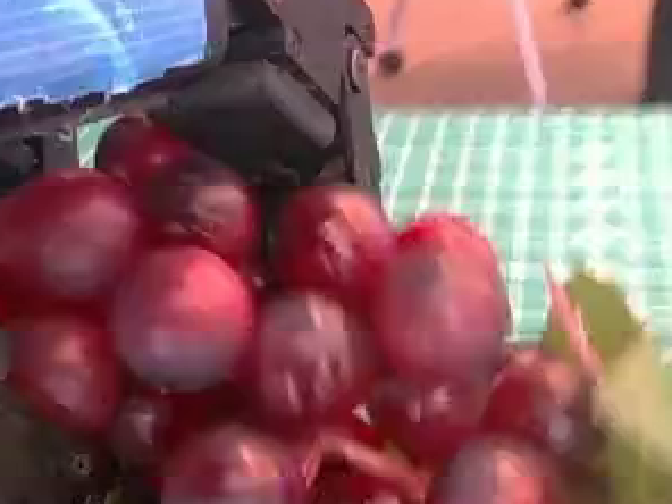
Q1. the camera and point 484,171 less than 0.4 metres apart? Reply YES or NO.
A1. YES.

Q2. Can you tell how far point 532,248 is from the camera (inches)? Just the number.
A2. 10

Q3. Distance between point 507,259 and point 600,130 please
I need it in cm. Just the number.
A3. 8

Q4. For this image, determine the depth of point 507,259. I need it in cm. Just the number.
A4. 26

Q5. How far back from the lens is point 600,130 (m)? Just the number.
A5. 0.31

